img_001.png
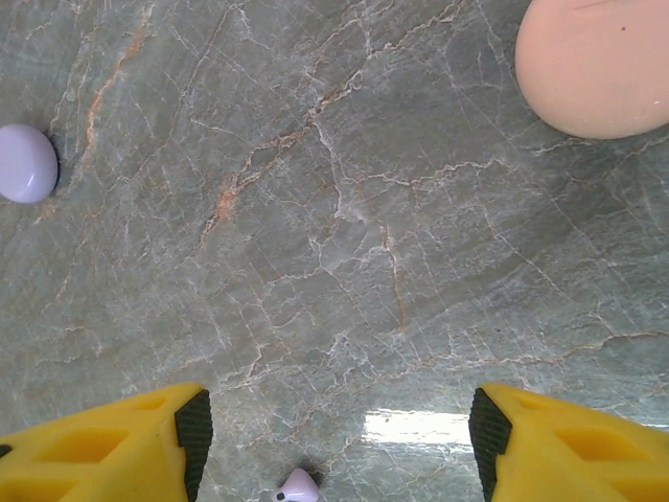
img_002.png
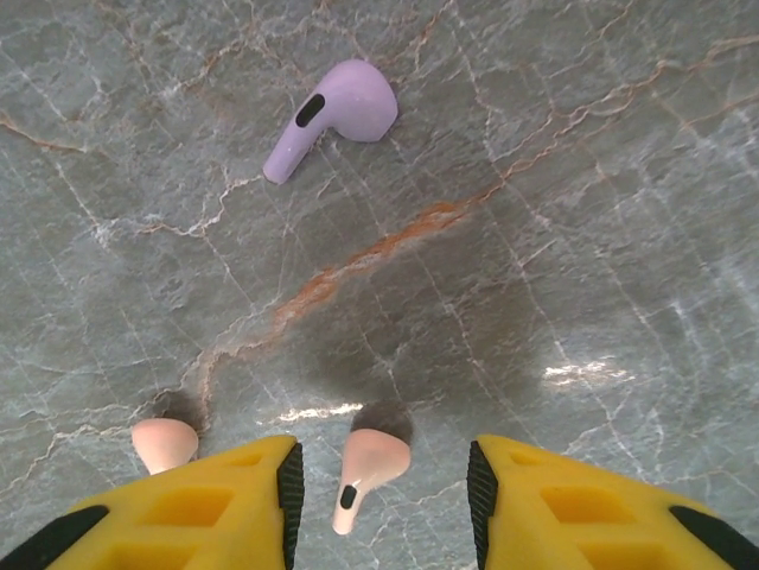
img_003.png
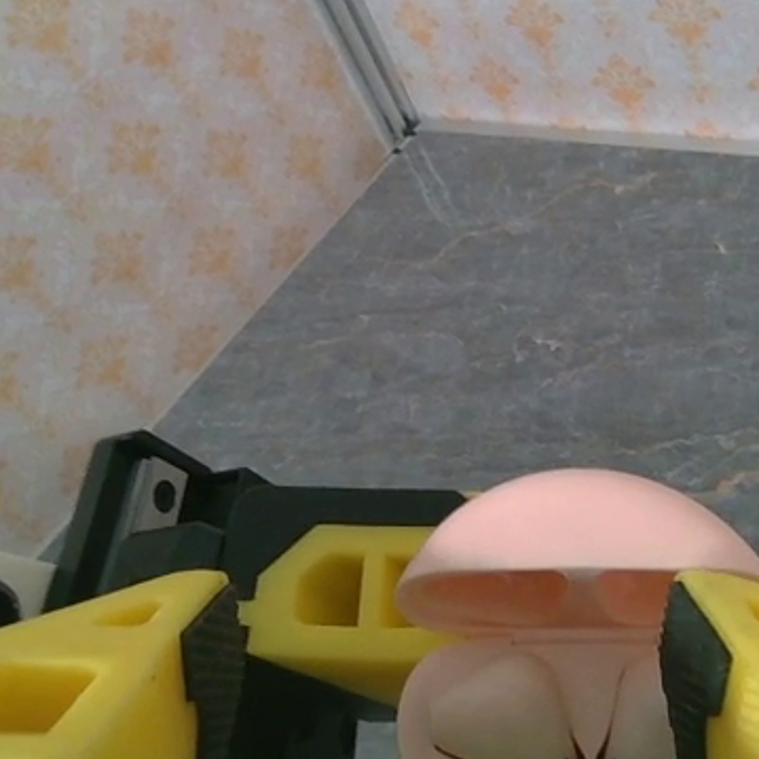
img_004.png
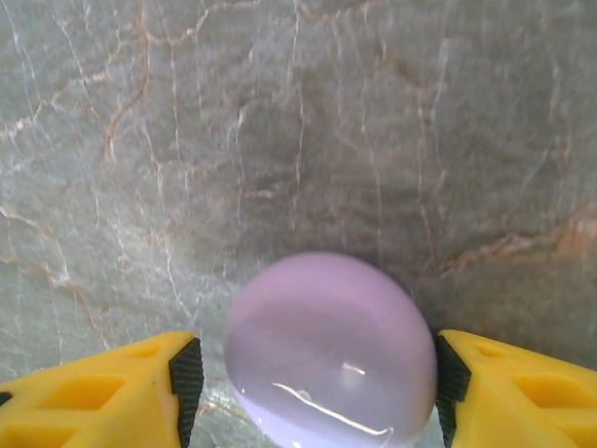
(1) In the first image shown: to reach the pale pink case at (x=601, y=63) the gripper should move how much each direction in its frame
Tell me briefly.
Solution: Should be 0.066 m right, 0.070 m up and 0.043 m forward.
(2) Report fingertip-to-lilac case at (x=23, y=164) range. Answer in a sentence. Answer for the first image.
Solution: I estimate 0.263 m.
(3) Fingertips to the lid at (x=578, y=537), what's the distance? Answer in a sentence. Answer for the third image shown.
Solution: The gap is 0.018 m.
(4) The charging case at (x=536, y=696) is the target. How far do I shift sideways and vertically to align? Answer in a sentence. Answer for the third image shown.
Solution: I'd say 0.011 m right and 0.017 m down.
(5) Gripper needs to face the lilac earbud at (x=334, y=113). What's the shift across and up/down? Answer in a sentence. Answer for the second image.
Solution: It needs 0.010 m left and 0.062 m up.
